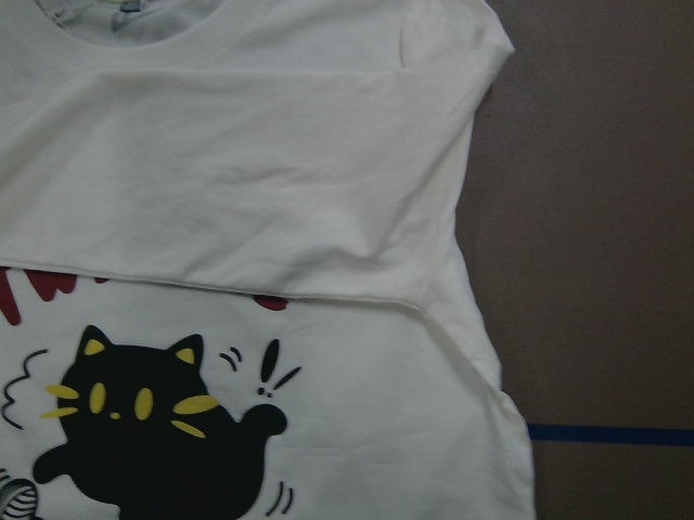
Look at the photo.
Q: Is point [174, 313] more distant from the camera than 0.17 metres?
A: yes
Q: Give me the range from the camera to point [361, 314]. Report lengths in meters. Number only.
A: 0.315
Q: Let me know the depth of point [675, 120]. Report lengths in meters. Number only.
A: 0.321
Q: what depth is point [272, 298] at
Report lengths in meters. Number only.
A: 0.318
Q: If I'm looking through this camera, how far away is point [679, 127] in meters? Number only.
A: 0.321
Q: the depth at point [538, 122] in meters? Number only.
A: 0.324
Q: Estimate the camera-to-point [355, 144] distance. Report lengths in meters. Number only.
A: 0.327
